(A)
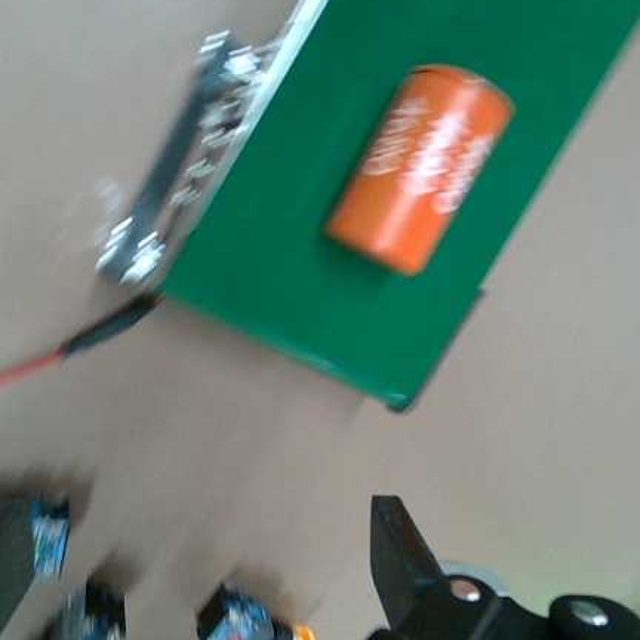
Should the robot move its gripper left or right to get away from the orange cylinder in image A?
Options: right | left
left
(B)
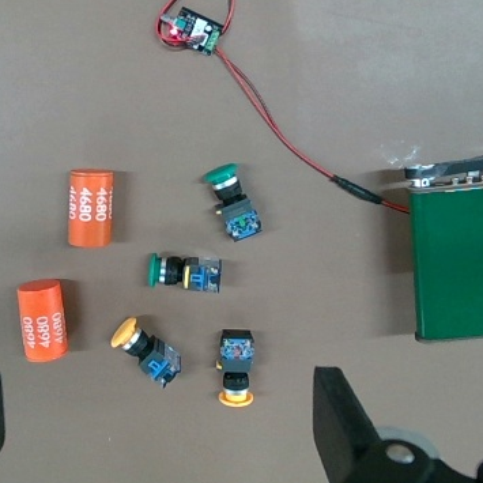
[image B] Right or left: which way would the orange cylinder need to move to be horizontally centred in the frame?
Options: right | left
right
